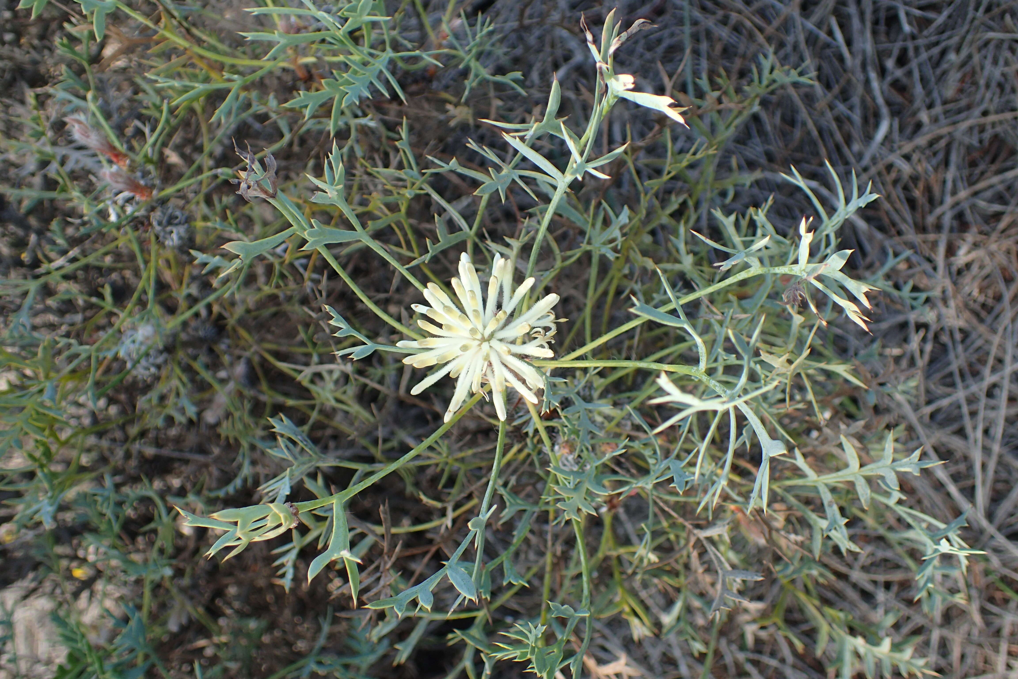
camera range to the curved stem @ column 685, row 301	0.199 m
distance from the curved stem @ column 685, row 301 to the hairy floret @ column 484, row 336	0.050 m
further back: the dead flower head @ column 95, row 140 or the surface at column 770, row 193	the surface at column 770, row 193
the surface at column 949, row 377 to the dead flower head @ column 95, row 140 dist	0.360 m
depth at the hairy floret	0.201 m
the surface at column 198, row 244 camera range	0.315 m
depth to the surface at column 949, row 377	0.361 m
